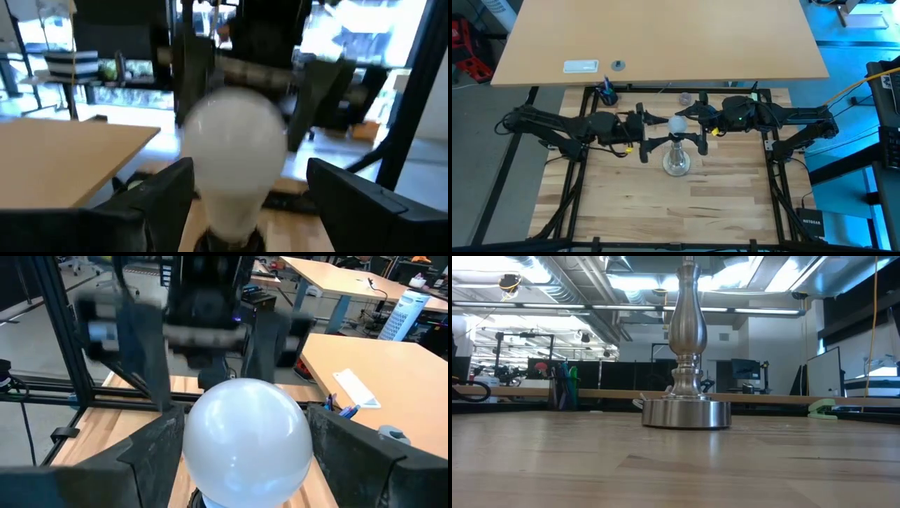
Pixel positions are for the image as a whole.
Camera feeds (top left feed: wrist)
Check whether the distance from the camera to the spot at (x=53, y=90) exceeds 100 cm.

yes

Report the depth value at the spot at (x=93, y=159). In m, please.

~0.764 m

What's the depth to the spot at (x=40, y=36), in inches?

~116.5 in

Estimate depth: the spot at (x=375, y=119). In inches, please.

~109.7 in

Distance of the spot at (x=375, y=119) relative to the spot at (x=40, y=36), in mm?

~4441 mm

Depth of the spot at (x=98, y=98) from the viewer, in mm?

~3393 mm

